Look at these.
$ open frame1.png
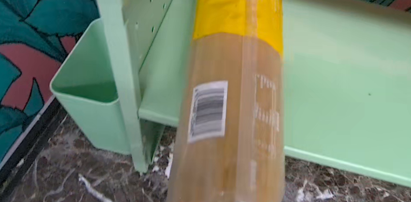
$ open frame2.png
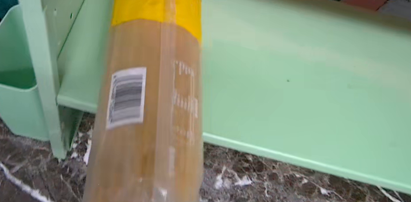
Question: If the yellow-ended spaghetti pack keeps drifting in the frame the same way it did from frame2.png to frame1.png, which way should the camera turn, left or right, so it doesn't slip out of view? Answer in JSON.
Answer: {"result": "right"}

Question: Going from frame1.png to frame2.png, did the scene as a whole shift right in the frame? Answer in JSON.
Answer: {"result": "no"}

